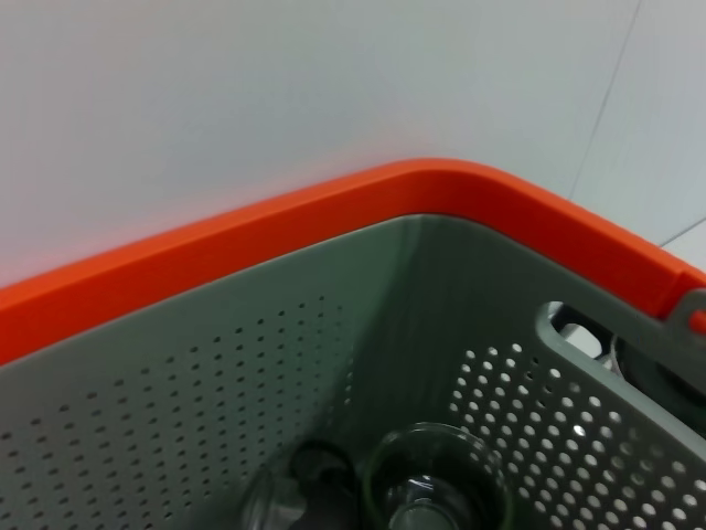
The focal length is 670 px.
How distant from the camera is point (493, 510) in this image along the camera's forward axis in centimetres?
34.9

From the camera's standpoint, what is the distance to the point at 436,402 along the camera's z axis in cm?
36.5

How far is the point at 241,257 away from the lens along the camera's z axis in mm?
254

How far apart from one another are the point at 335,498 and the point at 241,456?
5.4 centimetres

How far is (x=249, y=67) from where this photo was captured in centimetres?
22.8

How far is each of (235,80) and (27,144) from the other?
68 millimetres

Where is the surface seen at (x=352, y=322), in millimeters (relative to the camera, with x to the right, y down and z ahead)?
(3, 26, 322)

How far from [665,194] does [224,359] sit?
1.285ft

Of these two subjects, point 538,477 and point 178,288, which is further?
point 538,477

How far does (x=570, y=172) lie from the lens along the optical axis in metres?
0.407

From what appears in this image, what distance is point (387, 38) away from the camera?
0.846 feet

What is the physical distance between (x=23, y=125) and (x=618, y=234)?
21.1cm

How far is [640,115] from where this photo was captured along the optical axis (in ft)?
1.374

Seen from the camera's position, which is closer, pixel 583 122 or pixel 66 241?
pixel 66 241

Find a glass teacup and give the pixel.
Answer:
(436, 486)

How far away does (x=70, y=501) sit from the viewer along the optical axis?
27.1 cm

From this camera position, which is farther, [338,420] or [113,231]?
[338,420]

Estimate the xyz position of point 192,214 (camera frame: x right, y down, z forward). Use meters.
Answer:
(-0.056, -0.020, 0.245)
